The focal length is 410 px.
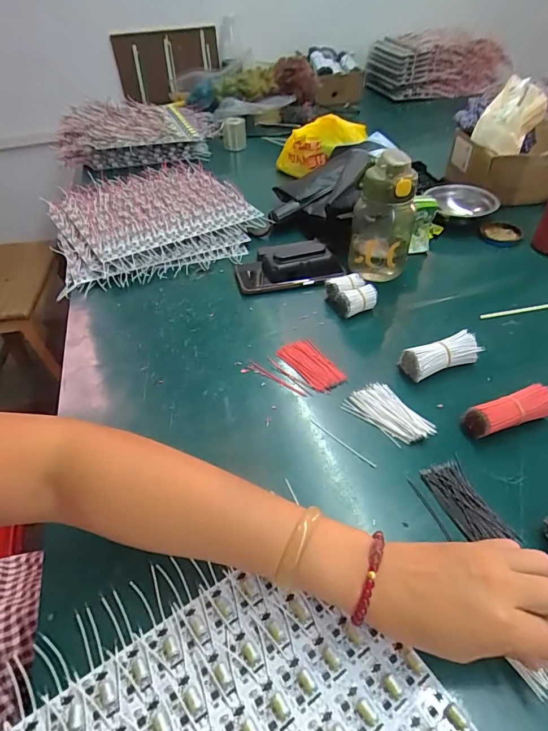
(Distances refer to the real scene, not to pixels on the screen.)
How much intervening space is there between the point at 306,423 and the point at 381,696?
0.232 meters

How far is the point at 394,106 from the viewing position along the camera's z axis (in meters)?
1.153

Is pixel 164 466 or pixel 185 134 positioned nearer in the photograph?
pixel 164 466

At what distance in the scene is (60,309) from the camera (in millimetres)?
1167

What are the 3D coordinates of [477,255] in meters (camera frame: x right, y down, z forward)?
(0.334, -0.181, 0.679)

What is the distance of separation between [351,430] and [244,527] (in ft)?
0.597

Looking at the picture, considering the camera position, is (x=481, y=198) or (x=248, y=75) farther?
(x=248, y=75)

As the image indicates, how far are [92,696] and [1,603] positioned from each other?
0.198 meters

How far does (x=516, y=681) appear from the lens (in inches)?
11.20

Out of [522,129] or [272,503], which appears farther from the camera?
[522,129]

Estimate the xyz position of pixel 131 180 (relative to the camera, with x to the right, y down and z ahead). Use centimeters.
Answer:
(-28.4, -37.0, 82.7)

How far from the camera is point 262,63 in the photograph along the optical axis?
110.0cm

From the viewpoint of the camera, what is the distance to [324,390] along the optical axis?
47.7 cm

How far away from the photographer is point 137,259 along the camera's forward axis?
0.638 meters

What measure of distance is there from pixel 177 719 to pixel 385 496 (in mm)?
229

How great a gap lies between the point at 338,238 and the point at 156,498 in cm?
52.0

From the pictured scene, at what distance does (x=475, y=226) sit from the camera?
0.707 m

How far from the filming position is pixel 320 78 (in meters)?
1.067

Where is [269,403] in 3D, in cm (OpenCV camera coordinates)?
(-0.5, 4.3, 46.1)

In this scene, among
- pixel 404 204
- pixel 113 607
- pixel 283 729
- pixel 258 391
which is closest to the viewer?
pixel 283 729

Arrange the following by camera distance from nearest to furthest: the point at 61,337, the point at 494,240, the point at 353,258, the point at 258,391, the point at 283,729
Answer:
1. the point at 283,729
2. the point at 258,391
3. the point at 353,258
4. the point at 494,240
5. the point at 61,337

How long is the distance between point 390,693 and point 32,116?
133.1cm

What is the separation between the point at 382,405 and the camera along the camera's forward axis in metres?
0.452
